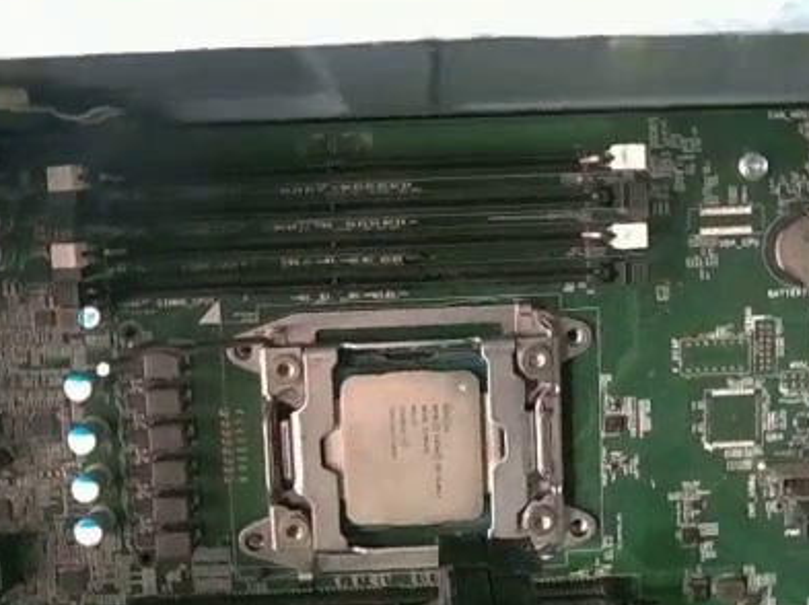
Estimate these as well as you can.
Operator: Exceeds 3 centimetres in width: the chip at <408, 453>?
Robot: yes
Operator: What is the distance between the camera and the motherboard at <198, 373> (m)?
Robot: about 0.237 metres
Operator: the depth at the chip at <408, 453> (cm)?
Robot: about 23.1 centimetres
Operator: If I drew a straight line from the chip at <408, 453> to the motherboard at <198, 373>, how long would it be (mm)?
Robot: about 66 millimetres
